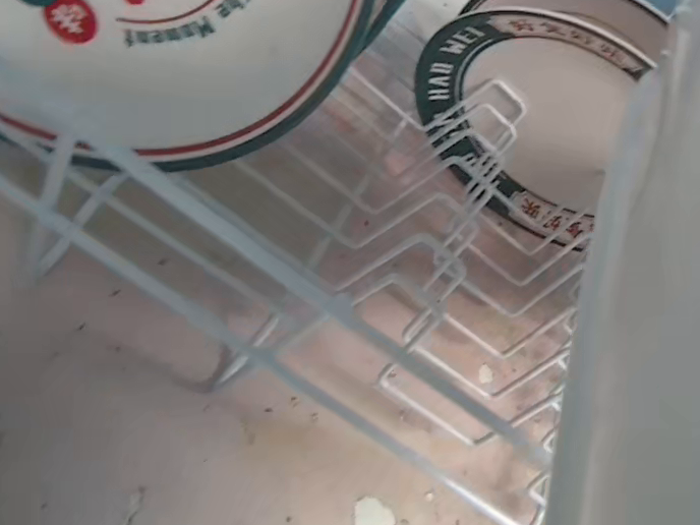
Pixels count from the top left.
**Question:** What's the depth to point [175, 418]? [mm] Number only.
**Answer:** 297

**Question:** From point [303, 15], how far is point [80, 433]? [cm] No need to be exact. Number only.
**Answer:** 16

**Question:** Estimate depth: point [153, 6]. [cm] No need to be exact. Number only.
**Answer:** 28

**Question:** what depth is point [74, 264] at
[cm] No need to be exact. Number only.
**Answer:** 31

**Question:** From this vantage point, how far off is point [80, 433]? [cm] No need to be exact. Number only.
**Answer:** 28

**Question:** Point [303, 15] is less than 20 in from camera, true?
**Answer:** yes

